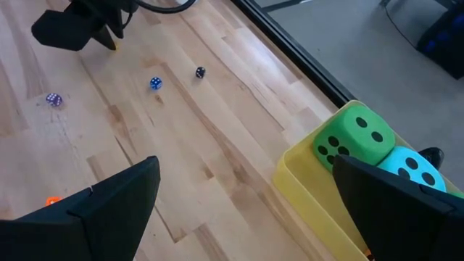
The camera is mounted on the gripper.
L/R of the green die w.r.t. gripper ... right
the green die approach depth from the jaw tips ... 192 millimeters
